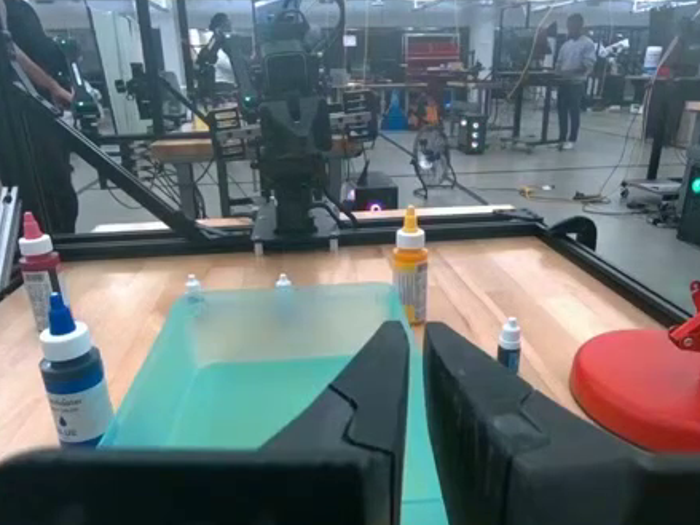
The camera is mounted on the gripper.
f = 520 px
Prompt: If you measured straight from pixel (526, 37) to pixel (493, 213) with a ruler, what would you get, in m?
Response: 3.99 m

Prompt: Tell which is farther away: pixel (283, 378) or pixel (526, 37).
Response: pixel (526, 37)

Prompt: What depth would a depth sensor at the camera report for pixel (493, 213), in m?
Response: 0.86 m

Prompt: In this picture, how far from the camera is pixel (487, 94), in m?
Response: 4.32 m

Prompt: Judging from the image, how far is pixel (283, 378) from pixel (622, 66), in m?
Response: 4.79 m

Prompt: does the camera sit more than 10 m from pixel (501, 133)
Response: no

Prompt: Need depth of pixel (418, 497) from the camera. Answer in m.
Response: 0.31 m

